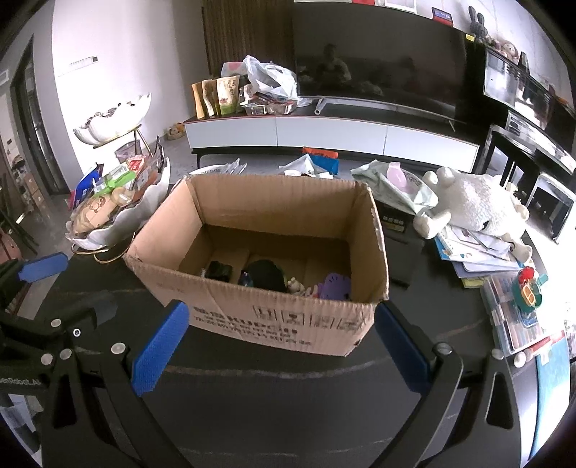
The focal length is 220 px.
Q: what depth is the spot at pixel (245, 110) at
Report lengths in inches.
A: About 49.5 in.
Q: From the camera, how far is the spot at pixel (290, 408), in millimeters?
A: About 194 mm.
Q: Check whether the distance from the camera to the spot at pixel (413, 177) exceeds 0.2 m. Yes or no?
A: Yes.
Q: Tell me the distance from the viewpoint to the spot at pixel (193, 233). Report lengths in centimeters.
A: About 28.6 cm.
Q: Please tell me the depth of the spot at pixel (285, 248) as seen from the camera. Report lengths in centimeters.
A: About 33.0 cm.
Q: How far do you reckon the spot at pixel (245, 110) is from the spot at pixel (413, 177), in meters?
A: About 1.251 m.
